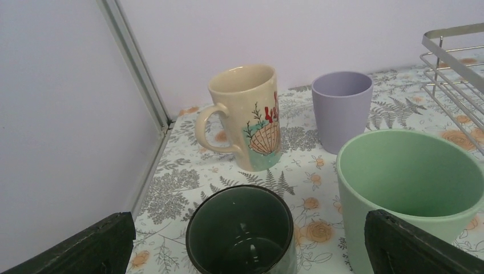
Is the green cup at (x=408, y=174) less than 40 cm away from the gripper tips or not?

yes

